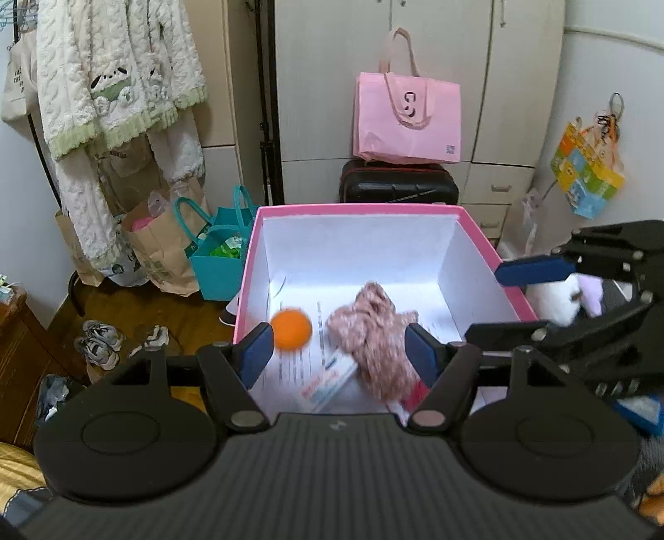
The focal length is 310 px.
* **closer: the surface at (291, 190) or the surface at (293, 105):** The surface at (293, 105).
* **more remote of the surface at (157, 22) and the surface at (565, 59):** The surface at (565, 59).
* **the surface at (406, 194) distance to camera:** 869 mm.
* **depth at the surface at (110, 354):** 885 mm.
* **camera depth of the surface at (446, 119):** 821 mm.
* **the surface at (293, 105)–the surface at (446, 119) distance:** 470 mm.
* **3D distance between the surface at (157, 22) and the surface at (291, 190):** 748 mm.
